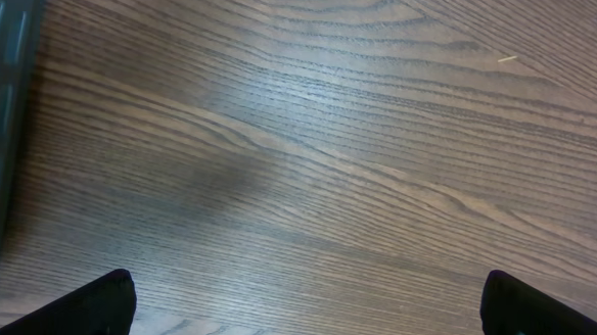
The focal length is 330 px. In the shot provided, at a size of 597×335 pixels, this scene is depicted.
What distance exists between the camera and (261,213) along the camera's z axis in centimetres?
25.5

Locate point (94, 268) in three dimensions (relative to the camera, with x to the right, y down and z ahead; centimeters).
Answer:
(-14.6, 7.2, 23.7)

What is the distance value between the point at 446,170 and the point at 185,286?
234mm

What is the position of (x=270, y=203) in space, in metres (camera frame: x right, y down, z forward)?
(-0.022, 0.028, 0.255)

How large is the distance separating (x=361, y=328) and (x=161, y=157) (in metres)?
0.227

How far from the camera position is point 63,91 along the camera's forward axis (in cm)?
21.1

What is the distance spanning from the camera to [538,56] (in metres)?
0.281

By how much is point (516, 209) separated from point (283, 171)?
0.754 ft

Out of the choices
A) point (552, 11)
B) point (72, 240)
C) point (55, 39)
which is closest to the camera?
point (55, 39)

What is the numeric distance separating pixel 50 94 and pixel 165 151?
7.6 cm

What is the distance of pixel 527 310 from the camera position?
0.236 feet

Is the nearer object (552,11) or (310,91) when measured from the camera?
(310,91)

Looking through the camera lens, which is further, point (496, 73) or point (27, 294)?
point (496, 73)

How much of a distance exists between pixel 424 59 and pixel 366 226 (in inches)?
5.57

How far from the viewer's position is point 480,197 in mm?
298

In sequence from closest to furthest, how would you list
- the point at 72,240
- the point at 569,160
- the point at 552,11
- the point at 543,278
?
the point at 72,240
the point at 552,11
the point at 569,160
the point at 543,278

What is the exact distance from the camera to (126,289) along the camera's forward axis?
9.0 cm

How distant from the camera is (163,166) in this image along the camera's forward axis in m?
0.233

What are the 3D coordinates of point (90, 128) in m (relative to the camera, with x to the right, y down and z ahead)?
(-0.136, -0.026, 0.218)

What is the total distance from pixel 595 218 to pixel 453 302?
0.584ft

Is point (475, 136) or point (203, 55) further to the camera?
point (475, 136)

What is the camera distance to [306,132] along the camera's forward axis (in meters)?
0.250

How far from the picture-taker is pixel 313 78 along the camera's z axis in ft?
0.795
